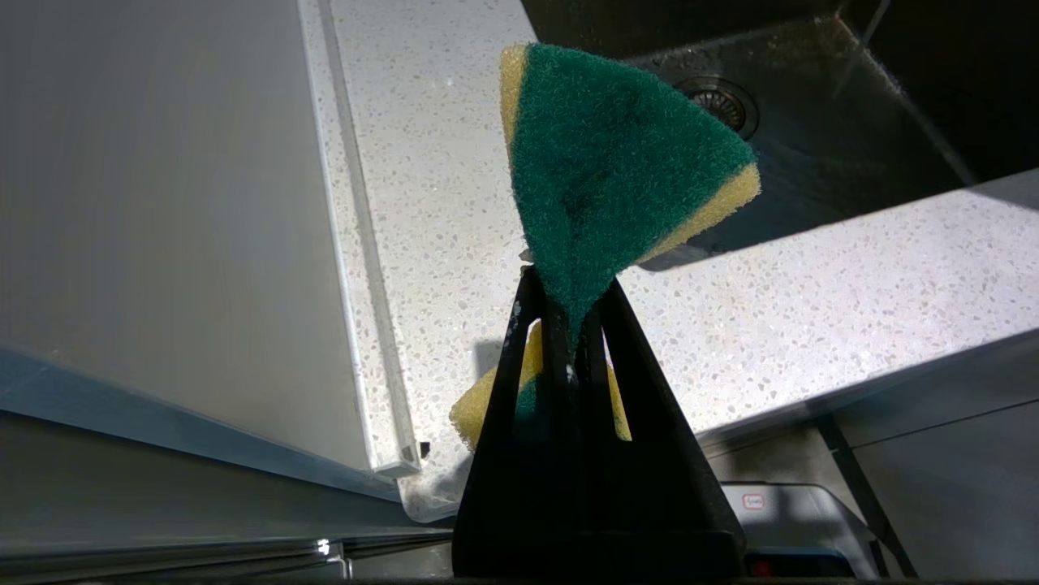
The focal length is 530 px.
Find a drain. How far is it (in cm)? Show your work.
Pixel: (716, 94)
Opposite edges: (693, 77), (756, 124)
Span in pixels = √((756 − 693)² + (124 − 77)²) = 79 px
Actual span ≈ 10.4 cm
Distance = focal length × actual span / span in pixels = 530 × 10.4 / 79 = 69.8 cm
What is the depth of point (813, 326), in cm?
31.3
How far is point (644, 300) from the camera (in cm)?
32.3
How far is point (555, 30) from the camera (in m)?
0.634
